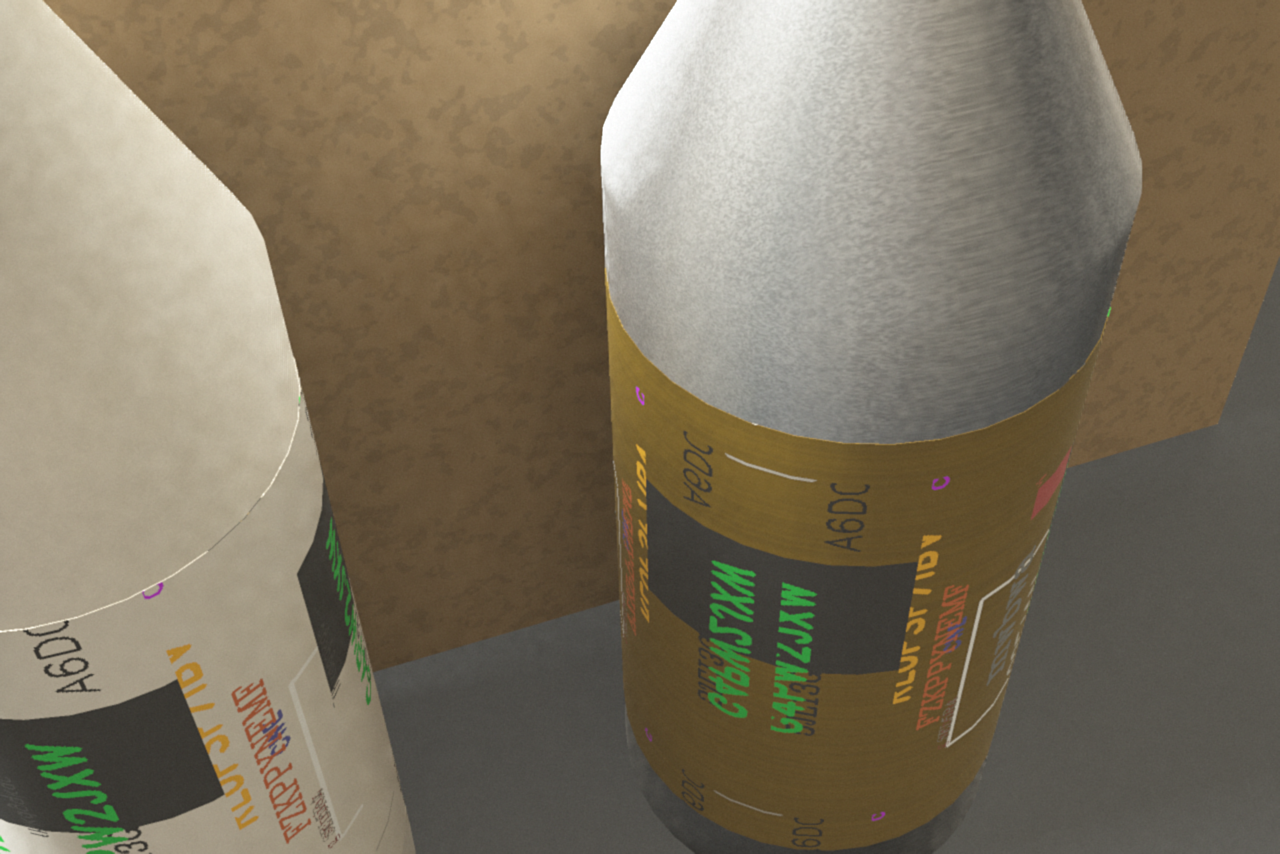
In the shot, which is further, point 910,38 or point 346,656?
point 346,656

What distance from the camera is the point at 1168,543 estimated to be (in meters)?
0.319

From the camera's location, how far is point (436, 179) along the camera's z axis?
0.737 ft

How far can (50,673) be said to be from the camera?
0.565ft

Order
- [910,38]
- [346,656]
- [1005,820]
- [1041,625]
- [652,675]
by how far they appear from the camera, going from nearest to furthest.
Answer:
1. [910,38]
2. [346,656]
3. [652,675]
4. [1005,820]
5. [1041,625]

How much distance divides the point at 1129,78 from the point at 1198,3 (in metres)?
0.015

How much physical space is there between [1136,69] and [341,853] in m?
0.178

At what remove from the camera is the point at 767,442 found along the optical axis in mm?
189

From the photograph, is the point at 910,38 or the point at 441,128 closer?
the point at 910,38

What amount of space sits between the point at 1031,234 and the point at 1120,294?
13.6 centimetres

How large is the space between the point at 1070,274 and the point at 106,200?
10.3cm

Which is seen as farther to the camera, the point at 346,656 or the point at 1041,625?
the point at 1041,625

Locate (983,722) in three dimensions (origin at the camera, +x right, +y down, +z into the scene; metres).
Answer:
(0.055, 0.047, 0.249)

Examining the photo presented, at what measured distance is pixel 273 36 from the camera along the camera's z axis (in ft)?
0.657

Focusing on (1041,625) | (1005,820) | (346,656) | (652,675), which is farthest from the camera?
(1041,625)

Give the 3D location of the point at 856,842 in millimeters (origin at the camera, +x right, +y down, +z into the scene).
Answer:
(36, 68, 256)

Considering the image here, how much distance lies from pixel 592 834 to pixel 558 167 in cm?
12.0

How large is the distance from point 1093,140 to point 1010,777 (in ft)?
0.475

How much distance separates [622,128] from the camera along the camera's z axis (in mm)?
189

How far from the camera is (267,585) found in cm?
18.6

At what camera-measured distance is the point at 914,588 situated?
20.6 centimetres

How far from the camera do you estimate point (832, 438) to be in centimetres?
18.5

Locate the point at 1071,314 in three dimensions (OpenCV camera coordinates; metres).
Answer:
(0.050, -0.013, 0.180)
